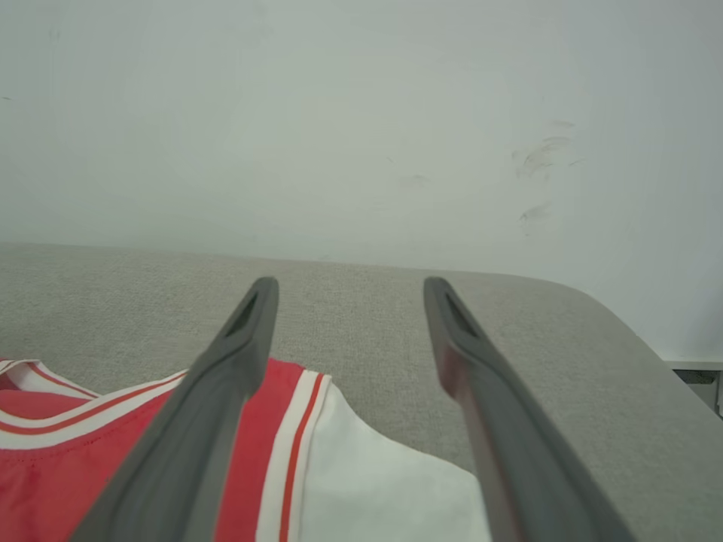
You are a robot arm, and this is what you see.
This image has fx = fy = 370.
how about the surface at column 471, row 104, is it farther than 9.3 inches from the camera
Yep.
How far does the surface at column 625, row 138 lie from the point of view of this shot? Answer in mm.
About 577 millimeters.
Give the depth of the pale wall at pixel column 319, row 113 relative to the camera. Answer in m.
Estimated at 0.546 meters.
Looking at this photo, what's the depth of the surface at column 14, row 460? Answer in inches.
Roughly 6.4 inches.
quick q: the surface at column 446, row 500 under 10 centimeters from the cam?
Nope.
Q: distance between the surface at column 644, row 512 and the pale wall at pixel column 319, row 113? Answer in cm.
About 55.5 centimeters.
